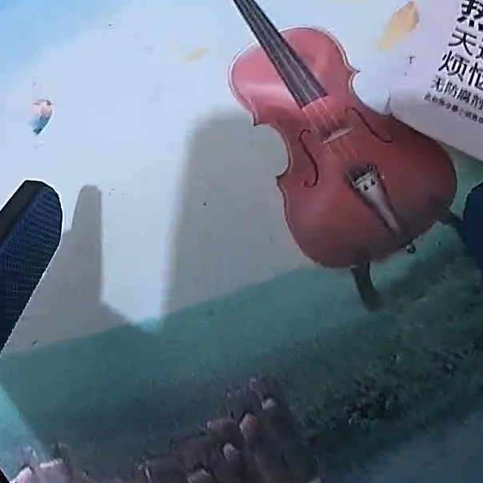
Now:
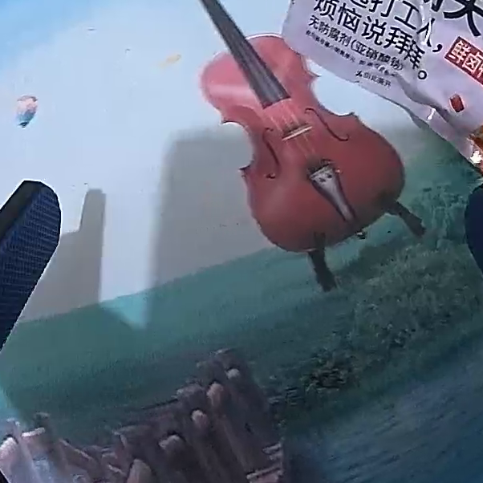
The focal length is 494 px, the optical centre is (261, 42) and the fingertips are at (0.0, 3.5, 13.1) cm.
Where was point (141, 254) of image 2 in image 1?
[166, 272]
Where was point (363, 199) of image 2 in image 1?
[412, 208]
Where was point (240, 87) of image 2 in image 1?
[273, 85]
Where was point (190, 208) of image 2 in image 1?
[218, 220]
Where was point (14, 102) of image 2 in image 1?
[27, 106]
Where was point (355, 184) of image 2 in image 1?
[401, 192]
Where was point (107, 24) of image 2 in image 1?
[125, 19]
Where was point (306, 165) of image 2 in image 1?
[347, 171]
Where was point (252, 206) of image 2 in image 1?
[288, 218]
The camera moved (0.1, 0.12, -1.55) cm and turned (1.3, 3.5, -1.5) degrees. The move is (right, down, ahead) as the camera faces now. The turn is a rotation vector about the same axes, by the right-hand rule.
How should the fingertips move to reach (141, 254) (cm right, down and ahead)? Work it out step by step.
In image 1: (166, 272)
Lens distortion: significant, but it mostly cancels in the depth
With the camera's turn undone = (166, 272) rotated by (-1.3, -3.5, 1.5) degrees = (127, 286)
Disparity in y = 286 - 254 = 32 px
Pixels from centre = 286 - 42 = 244 px
Depth = (focal length * move down - pixels from centre * move ahead) / disparity = (494 * 0.12 - 244 * (-1.55)) / 32 = (59.28 - (-378.2)) / 32 = 437.48 / 32 = 13.7 cm
Right of the camera: about -3.6 cm
Down from the camera: about 6.4 cm
From the fingertips = (right, down, depth) - fingertips = (-3.6, 6.4, 13.7) - (0.0, 3.5, 13.1) = (-3.6, 2.9, 0.6) cm
Is that point where the fingertips would close? no
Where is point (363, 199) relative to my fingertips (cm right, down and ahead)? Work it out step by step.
In image 1: (412, 208)
Lens distortion: too large to triangulate
Depth: about 13.6 cm
Right of the camera: about 3.0 cm
Down from the camera: about 4.5 cm
From the fingertips = (right, down, depth) - fingertips = (3.0, 4.5, 13.6) - (0.0, 3.5, 13.1) = (3.0, 1.0, 0.5) cm
Is that point where the fingertips would close? maybe
